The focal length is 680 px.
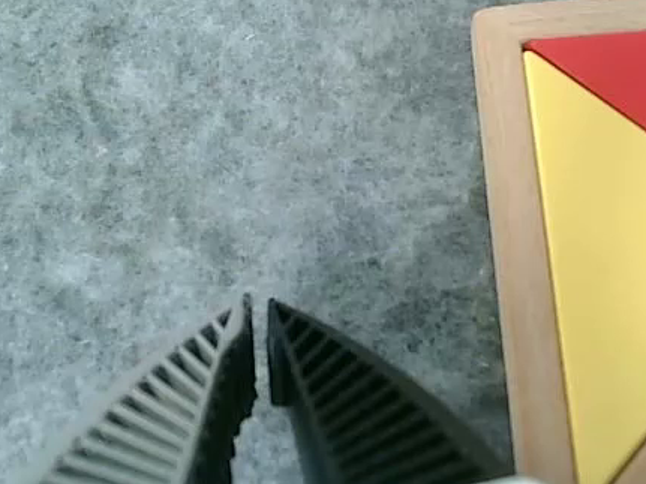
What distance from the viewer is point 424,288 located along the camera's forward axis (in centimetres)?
14.1

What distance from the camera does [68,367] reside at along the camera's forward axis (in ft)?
0.492

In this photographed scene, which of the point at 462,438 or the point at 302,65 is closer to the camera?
the point at 462,438

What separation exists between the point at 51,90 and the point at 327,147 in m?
0.069

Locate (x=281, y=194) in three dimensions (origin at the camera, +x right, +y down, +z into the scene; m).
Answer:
(-0.009, -0.011, 0.149)

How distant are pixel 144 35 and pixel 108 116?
22mm

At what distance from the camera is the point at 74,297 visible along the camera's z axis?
0.501ft

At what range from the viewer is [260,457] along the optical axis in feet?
0.463

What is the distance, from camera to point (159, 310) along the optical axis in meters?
0.150

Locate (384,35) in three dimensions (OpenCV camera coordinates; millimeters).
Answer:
(14, -47, 152)

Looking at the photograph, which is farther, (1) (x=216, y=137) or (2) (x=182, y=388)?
(1) (x=216, y=137)

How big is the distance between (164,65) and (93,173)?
3.0cm

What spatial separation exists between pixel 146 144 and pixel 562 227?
3.66 inches

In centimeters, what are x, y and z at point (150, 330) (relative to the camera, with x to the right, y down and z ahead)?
(-3.8, 1.9, 14.8)

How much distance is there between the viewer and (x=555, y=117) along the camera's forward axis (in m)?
0.137

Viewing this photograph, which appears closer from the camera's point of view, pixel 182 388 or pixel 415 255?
pixel 182 388

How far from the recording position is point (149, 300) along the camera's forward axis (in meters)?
0.151

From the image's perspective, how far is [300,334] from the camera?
0.393 feet

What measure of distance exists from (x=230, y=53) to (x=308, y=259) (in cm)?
5.3

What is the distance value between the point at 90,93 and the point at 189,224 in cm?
4.1

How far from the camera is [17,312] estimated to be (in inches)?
6.06
